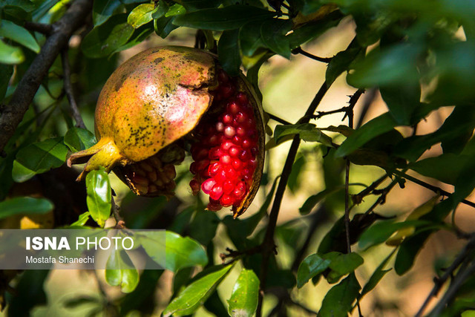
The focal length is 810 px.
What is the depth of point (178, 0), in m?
0.473
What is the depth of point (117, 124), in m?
0.456
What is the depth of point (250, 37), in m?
0.452
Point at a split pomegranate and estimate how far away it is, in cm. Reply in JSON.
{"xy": [179, 125], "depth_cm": 44.9}
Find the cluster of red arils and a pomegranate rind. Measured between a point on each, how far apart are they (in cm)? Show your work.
Cluster of red arils: pixel (225, 146), depth ≈ 48.5 cm
Pomegranate rind: pixel (148, 105), depth ≈ 44.8 cm
Gap across the image ≈ 4.7 cm
Depth gap = 48.5 - 44.8 = 3.7 cm
Total distance = √(gap across the image² + depth gap²) = √(4.7² + 3.7²) = 6.0 cm
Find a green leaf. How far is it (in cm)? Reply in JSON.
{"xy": [223, 17], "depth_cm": 46.6}
